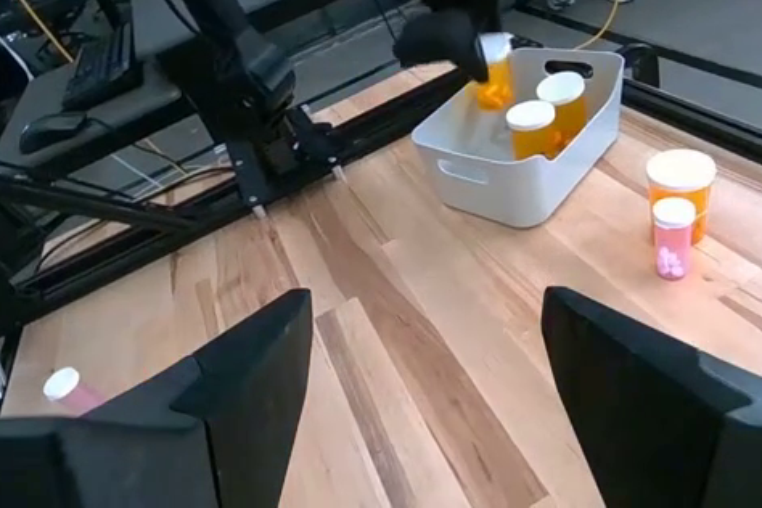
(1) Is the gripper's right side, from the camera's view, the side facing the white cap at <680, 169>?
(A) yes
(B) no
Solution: (A) yes
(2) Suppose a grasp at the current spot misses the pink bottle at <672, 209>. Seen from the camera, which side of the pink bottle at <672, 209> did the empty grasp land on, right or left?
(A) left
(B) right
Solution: (A) left
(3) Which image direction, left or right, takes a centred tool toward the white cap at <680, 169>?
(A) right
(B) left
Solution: (A) right
